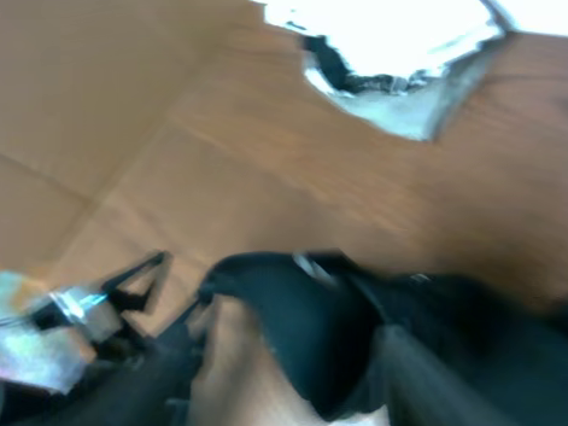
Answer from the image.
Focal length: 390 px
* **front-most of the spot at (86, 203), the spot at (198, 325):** The spot at (198, 325).
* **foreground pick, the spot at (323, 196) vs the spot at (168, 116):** The spot at (323, 196).
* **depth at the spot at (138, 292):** 436 mm.
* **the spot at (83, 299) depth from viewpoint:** 328 mm.
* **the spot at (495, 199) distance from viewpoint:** 457 mm.
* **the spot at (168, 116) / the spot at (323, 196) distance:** 491 mm.
